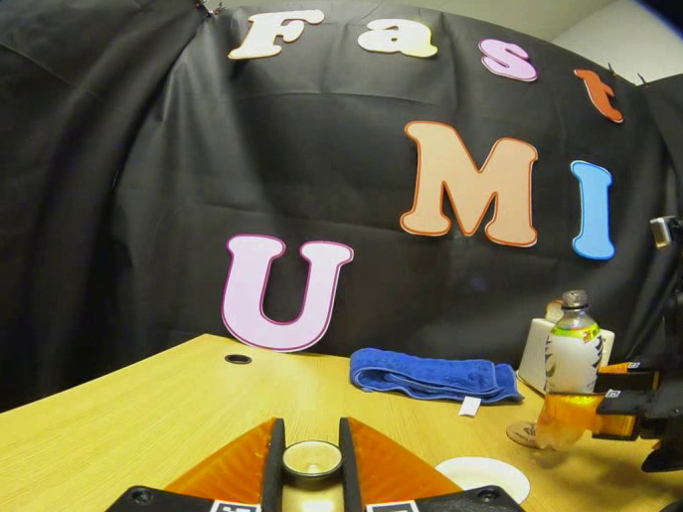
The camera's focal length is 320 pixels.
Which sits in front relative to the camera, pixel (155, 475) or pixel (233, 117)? pixel (155, 475)
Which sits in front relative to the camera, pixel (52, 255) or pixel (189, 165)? pixel (52, 255)
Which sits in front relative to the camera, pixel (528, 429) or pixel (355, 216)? pixel (528, 429)
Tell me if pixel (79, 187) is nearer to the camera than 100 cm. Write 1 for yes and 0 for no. 1
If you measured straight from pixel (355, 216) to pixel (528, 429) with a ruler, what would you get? The distance is about 63.8 cm.
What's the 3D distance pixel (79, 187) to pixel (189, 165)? Around 32.7 cm.
